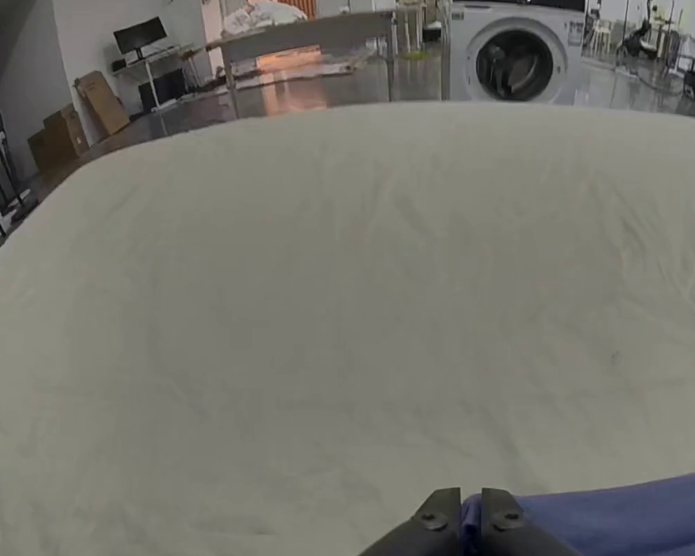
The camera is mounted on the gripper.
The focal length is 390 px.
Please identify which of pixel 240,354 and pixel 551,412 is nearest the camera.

pixel 551,412

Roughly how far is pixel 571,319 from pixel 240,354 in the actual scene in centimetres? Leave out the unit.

22.1

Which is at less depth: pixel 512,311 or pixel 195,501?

pixel 195,501

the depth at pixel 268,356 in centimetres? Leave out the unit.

25.2

